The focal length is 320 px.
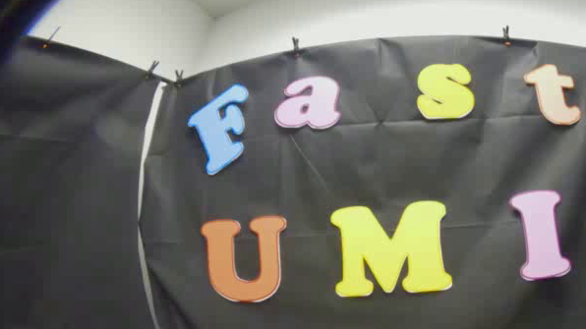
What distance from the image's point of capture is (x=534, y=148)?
83.1 cm

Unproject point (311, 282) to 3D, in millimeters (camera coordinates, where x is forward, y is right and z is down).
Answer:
(926, 41, 411)

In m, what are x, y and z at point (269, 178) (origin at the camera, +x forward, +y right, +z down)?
(1.106, -0.081, 0.051)

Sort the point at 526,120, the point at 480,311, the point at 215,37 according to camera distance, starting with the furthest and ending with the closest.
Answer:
the point at 215,37, the point at 526,120, the point at 480,311

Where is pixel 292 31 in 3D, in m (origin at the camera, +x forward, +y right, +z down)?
(1.398, -0.070, -0.715)

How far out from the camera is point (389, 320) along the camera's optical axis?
78.8 centimetres

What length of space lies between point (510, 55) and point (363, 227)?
39.61 inches

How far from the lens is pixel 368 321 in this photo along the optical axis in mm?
812

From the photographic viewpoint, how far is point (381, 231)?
2.991 feet

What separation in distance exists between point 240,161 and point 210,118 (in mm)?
257

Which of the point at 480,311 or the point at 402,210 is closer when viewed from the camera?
the point at 480,311

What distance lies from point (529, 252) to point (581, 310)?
294 mm

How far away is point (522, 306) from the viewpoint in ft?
2.090

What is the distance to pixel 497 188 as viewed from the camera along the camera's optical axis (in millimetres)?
829

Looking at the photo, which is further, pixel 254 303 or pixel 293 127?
pixel 293 127

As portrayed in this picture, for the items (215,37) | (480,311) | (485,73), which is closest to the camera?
(480,311)

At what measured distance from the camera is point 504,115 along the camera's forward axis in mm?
917

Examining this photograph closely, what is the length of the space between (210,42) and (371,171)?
120.4cm

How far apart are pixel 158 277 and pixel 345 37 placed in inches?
50.85

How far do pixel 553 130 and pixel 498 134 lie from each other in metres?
0.225

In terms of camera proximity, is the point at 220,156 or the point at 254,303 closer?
the point at 254,303

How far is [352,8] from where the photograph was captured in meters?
1.393

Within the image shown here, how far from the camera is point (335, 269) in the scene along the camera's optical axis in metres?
0.915
